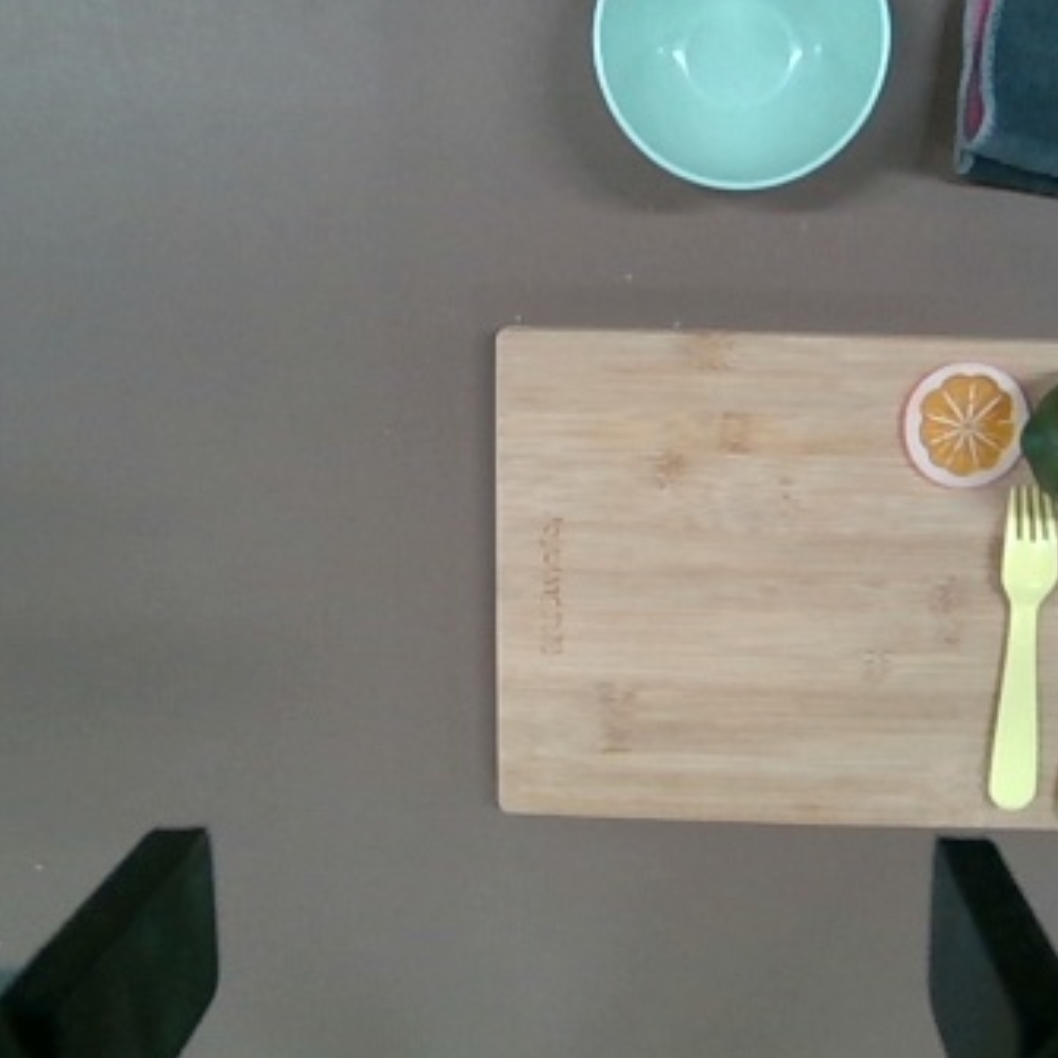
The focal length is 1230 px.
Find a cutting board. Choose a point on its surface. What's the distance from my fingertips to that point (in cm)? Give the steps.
Where the fingertips would meet: at (584, 867), depth ≈ 16.4 cm
Cutting board: at (718, 573), depth ≈ 57.4 cm
Forward = object depth - fingertip depth = 57.4 - 16.4 = 41.0 cm
Right of the fingertips ≈ 3.6 cm
Down from the fingertips ≈ 1.1 cm
Total distance = √(forward² + right² + down²) = √(41.0² + 3.6² + 1.1²) = 41.2 cm
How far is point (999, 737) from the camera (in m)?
0.581
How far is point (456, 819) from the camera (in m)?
0.615
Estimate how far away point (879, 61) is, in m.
0.495
